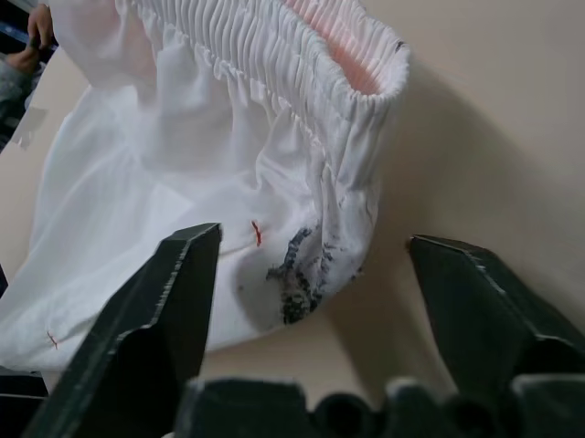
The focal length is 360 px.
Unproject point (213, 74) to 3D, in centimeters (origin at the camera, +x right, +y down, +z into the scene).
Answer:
(-2.7, -5.3, 13.4)

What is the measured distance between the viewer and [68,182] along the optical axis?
0.827ft

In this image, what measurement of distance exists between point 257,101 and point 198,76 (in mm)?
39

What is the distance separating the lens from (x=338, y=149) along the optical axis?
7.6cm

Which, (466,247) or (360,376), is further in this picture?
(360,376)

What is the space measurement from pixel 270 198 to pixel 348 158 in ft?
0.158

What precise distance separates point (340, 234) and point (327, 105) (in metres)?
0.029

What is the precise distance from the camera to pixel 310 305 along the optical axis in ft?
0.318

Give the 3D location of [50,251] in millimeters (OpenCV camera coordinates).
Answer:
(-147, 22, 223)

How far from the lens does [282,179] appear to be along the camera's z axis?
0.380ft

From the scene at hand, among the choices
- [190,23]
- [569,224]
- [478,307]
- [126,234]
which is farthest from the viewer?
[126,234]

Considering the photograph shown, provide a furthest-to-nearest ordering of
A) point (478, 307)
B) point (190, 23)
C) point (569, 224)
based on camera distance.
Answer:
point (190, 23) > point (569, 224) > point (478, 307)

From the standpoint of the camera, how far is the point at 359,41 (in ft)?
0.289

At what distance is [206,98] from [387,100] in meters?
0.097

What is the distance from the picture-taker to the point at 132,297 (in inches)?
2.44

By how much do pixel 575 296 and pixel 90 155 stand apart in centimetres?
27.2

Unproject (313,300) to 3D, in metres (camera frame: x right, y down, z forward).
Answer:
(0.007, 0.022, 0.096)

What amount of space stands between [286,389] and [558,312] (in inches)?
1.90

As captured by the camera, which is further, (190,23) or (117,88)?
(117,88)

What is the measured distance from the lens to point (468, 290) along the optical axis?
72mm

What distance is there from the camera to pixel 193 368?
0.072 metres

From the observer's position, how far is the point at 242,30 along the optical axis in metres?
0.108

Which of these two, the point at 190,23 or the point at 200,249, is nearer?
the point at 200,249
